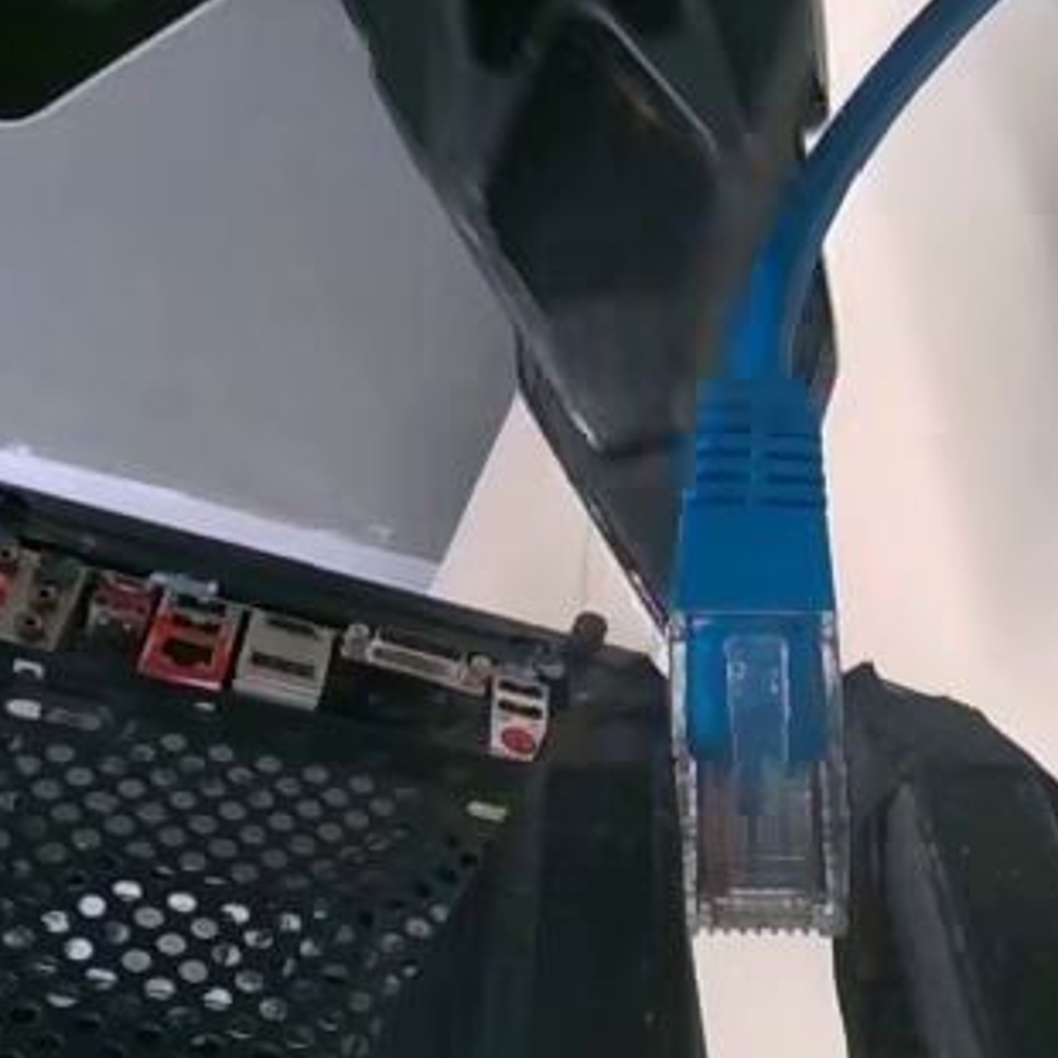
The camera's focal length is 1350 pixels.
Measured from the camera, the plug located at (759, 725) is 9 cm away.
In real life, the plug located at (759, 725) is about 4 cm long.
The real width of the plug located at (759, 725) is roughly 1 cm.
